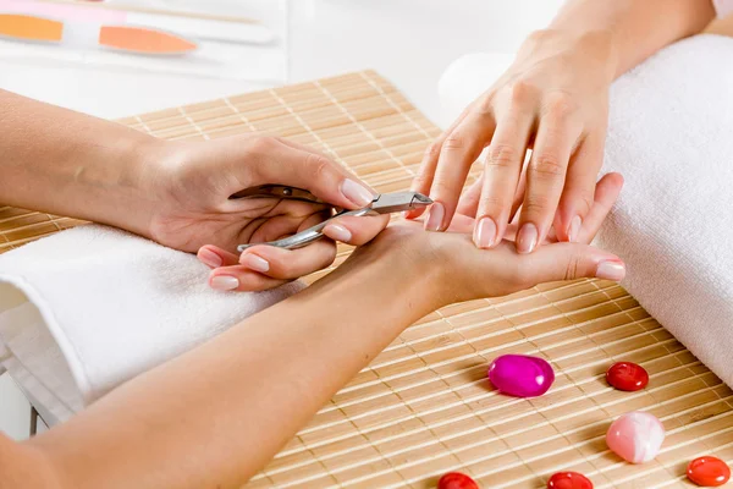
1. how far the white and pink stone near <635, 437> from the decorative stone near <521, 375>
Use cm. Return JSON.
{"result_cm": 6.3}
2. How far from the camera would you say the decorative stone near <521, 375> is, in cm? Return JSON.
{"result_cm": 75.9}
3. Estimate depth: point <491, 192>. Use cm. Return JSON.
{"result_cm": 77.5}
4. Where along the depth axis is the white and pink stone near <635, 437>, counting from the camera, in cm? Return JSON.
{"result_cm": 72.3}
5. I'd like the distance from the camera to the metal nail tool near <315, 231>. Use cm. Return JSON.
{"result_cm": 77.0}
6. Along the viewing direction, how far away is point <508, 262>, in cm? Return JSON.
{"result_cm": 78.1}
